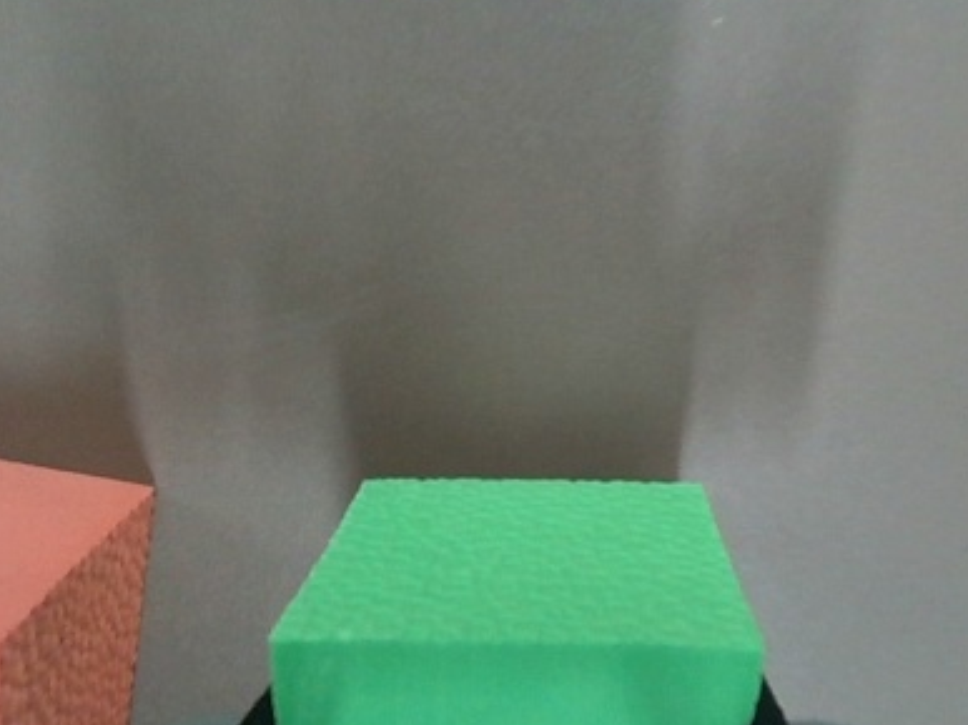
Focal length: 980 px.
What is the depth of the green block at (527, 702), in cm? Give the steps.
Real size ~ 5.8 cm
Opposite edges: (274, 702), (753, 702)
Size in the image = 753 - 274 = 479 px
Distance from the camera = focal length * real size / size in the image = 980 * 5.8 / 479 = 11.9 cm
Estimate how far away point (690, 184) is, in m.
0.184
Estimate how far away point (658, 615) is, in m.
0.122
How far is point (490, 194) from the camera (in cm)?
18.3
